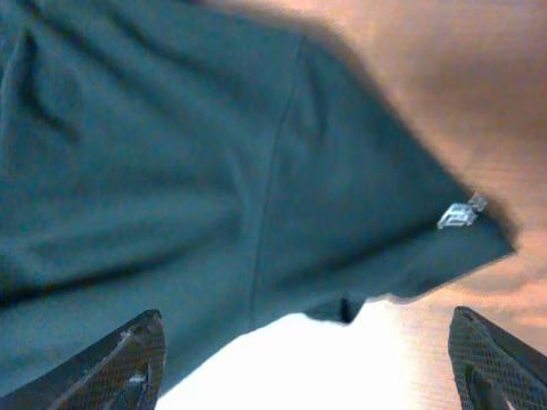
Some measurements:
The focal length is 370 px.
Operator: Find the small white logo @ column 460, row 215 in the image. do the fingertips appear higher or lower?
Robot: lower
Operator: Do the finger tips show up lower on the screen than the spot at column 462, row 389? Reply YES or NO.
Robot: NO
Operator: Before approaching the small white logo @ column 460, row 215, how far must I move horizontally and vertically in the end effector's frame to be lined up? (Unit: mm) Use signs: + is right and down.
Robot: 93, 28
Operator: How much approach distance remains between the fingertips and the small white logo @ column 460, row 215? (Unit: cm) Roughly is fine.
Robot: 13
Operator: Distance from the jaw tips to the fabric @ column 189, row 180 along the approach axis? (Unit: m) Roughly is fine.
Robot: 0.17
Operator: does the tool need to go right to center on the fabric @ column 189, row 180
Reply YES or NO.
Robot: NO
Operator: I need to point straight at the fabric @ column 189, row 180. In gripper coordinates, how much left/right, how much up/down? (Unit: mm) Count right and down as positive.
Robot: -81, 21
